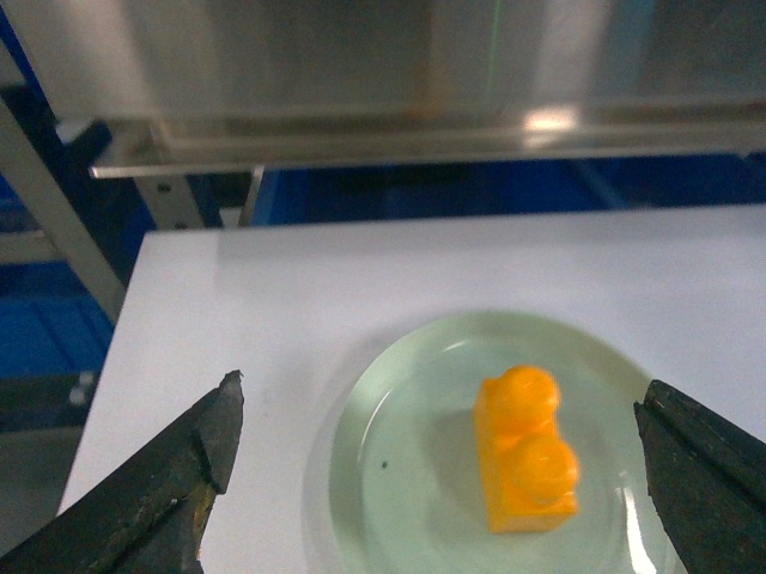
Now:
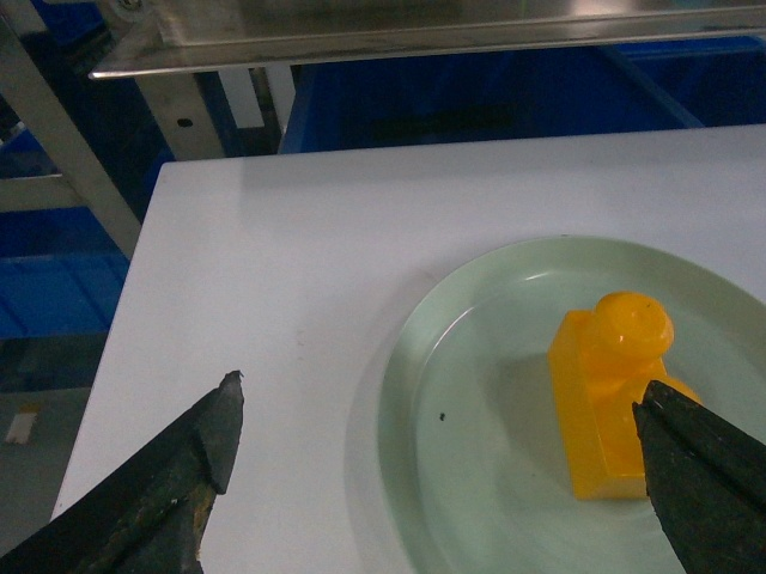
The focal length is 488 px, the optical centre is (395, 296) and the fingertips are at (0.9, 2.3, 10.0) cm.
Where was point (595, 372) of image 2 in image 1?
[502, 429]
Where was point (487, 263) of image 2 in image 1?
[427, 332]
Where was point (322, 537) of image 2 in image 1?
[282, 569]
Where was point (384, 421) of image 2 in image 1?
[336, 468]
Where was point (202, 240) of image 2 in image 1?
[183, 306]
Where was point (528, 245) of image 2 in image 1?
[461, 318]
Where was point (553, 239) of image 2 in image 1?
[481, 313]
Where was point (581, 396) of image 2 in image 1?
[493, 448]
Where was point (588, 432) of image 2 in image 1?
[497, 477]
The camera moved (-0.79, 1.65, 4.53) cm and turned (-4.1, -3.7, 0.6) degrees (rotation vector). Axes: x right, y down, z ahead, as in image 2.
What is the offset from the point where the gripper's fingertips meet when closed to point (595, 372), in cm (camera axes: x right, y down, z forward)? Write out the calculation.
Match in image 1: (502, 429)
Lens distortion: small
Corrected for the turn = (502, 429) rotated by (4.1, 3.7, -0.6) degrees = (535, 393)
Disparity in x = 535 − 595 = -60 px
Pixels from centre = 535 − 395 = 140 px
Depth = (focal length × move right − pixels from centre × move ahead) ÷ disparity = (488 × (-0.79) − 140 × 4.53) ÷ (-60) = (-385.52 − 634.2) ÷ (-60) = -1019.72 ÷ (-60) = 17.0 cm
Right of the camera = (x − centre x) × depth ÷ focal length = (595 − 395) × 17.0 ÷ 488 = 7.0 cm
Down from the camera = (y − centre y) × depth ÷ focal length = (372 − 296) × 17.0 ÷ 488 = 2.6 cm
From the fingertips = (right, down, depth) − fingertips = (7.0, 2.6, 17.0) − (0.9, 2.3, 10.0) = (6.1, 0.3, 7.0) cm
Between the fingers? no
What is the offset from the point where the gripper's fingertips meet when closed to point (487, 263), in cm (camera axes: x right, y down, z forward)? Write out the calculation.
Match in image 1: (427, 332)
Lens distortion: small
Corrected for the turn = (427, 332) rotated by (4.1, 3.7, -0.6) degrees = (459, 297)
Disparity in y = 297 − 263 = 34 px
Pixels from centre = 297 − 296 = 1 px
Depth = (focal length × move down − pixels from centre × move ahead) ÷ disparity = (488 × 1.65 − 1 × 4.53) ÷ 34 = (805.2 − 4.53) ÷ 34 = 800.67 ÷ 34 = 23.5 cm
Right of the camera = (x − centre x) × depth ÷ focal length = (487 − 395) × 23.5 ÷ 488 = 4.4 cm
Down from the camera = (y − centre y) × depth ÷ focal length = (263 − 296) × 23.5 ÷ 488 = -1.6 cm
From the fingertips = (right, down, depth) − fingertips = (4.4, -1.6, 23.5) − (0.9, 2.3, 10.0) = (3.5, -3.9, 13.5) cm
Between the fingers? no
